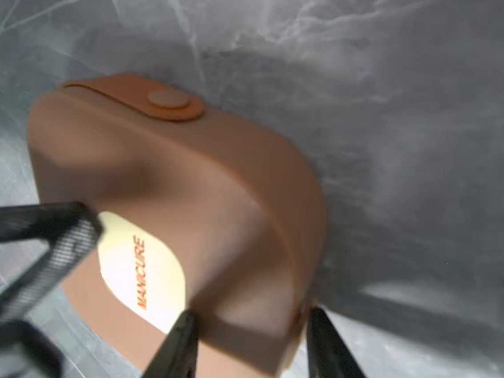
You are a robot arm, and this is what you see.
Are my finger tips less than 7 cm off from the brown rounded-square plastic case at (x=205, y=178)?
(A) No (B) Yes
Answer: B
